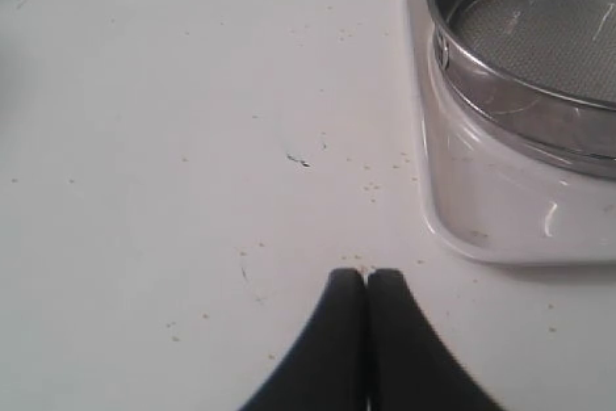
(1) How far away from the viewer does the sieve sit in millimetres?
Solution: Around 392 mm.
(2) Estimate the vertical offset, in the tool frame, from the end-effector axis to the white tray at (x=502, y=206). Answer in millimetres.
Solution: Down by 60 mm.
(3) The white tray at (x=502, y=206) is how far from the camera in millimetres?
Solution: Around 299 mm.
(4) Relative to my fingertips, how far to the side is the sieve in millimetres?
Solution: Right by 150 mm.
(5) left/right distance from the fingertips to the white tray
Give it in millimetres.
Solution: Right by 66 mm.
